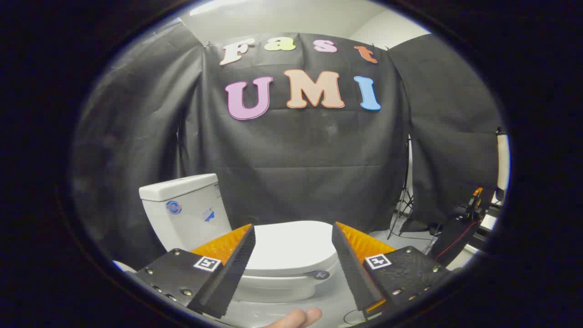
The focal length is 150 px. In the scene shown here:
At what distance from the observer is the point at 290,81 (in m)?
0.804

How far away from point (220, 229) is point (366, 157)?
91.3 cm

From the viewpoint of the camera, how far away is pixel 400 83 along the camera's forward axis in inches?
31.98

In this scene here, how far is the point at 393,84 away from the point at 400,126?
1.361 ft

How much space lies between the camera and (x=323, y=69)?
797 mm

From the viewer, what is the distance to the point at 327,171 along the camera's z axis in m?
0.861

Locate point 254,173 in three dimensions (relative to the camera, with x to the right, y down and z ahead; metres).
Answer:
(-0.240, 0.025, 0.856)

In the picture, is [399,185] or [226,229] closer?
[226,229]

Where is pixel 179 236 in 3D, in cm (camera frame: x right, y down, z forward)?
(-32.4, 21.3, 28.3)

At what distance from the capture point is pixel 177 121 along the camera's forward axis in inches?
26.14

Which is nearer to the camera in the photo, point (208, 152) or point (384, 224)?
point (208, 152)

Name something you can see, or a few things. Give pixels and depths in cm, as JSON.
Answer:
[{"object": "tank", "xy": [182, 204], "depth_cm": 33.9}]

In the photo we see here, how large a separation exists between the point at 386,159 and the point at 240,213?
3.400 feet

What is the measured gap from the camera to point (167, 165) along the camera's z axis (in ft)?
1.951

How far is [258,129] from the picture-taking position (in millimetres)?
844

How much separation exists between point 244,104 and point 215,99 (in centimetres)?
23.3

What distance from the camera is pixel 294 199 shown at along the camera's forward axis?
0.865m

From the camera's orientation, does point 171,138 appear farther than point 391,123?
No
